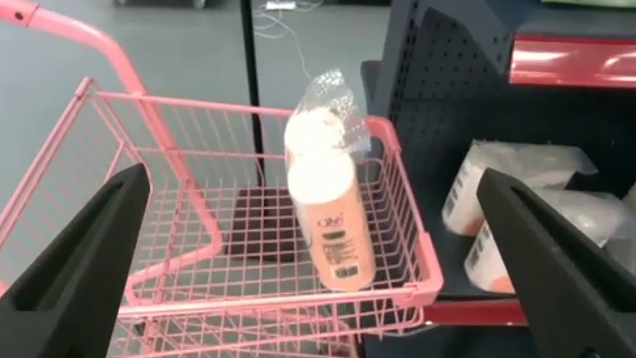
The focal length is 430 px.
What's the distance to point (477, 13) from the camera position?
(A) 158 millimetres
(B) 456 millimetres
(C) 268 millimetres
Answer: (B) 456 millimetres
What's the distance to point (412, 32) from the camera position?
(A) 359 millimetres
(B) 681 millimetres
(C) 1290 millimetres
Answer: (B) 681 millimetres
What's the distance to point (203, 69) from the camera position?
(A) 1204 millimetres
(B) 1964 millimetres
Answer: (B) 1964 millimetres
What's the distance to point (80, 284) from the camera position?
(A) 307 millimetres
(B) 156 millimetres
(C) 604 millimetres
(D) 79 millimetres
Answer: (D) 79 millimetres
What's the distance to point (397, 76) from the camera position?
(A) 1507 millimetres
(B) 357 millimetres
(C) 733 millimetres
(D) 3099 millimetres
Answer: (C) 733 millimetres
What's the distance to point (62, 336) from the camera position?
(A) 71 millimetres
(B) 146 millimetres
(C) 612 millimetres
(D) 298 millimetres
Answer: (A) 71 millimetres
